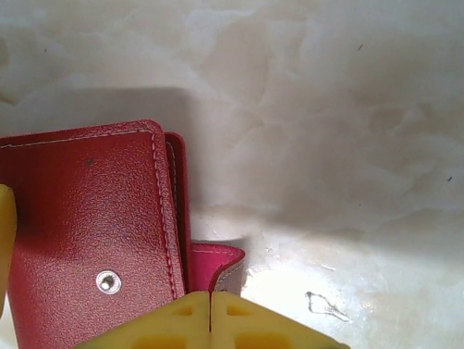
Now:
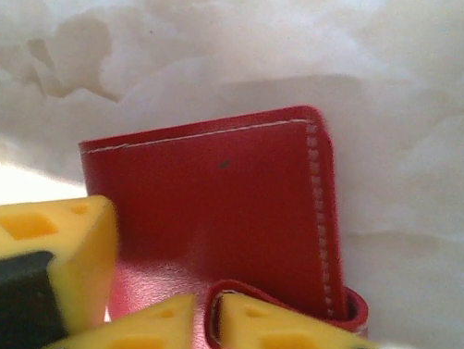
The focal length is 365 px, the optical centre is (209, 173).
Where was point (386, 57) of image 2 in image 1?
[215, 86]
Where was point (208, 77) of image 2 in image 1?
[92, 90]
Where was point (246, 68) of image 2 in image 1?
[121, 86]
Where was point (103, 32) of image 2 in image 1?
[1, 46]
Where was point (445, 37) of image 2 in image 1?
[248, 76]
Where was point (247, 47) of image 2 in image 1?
[122, 70]
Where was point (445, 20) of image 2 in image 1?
[248, 65]
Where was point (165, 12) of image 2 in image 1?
[57, 36]
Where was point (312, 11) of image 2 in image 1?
[167, 49]
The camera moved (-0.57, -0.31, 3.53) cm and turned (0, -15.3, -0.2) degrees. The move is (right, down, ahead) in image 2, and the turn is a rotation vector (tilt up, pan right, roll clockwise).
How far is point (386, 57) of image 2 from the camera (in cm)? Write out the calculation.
In image 1: (215, 86)
Lens distortion: small
Corrected for the turn = (215, 86) rotated by (0, 15.3, 0.2) degrees = (316, 83)
Shift in x = 316 - 386 = -70 px
Pixels from centre = 316 - 209 = 107 px
Depth = (focal length * move right - pixels from centre * move ahead) / shift = (365 * (-0.57) - 107 * 3.53) / (-70) = (-208.05 - 377.71) / (-70) = -585.76 / (-70) = 8.4 cm
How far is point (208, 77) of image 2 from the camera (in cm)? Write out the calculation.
In image 1: (92, 90)
Lens distortion: small
Corrected for the turn = (92, 90) rotated by (0, 15.3, 0.2) degrees = (194, 94)
Shift in y = 94 - 77 = 17 px
Pixels from centre = 94 - 173 = -79 px
Depth = (focal length * move down - pixels from centre * move ahead) / shift = (365 * (-0.31) - (-79) * 3.53) / 17 = (-113.15 - (-278.87)) / 17 = 165.72 / 17 = 9.7 cm
